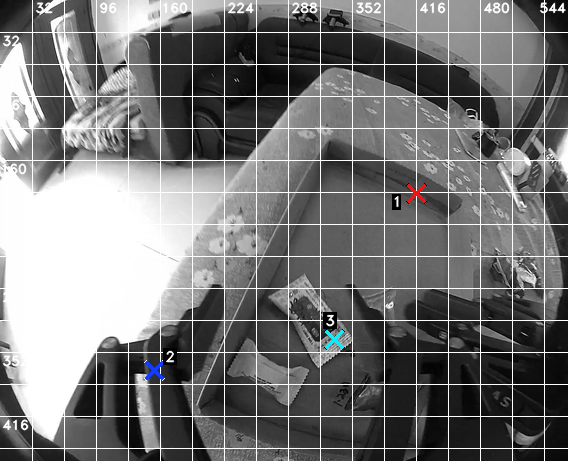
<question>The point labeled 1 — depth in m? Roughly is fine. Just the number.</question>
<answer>0.24</answer>
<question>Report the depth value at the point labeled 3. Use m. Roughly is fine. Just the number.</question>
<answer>0.16</answer>
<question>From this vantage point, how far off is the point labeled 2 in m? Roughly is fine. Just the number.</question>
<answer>0.05</answer>
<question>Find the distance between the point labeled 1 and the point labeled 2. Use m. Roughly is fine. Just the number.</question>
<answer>0.30</answer>
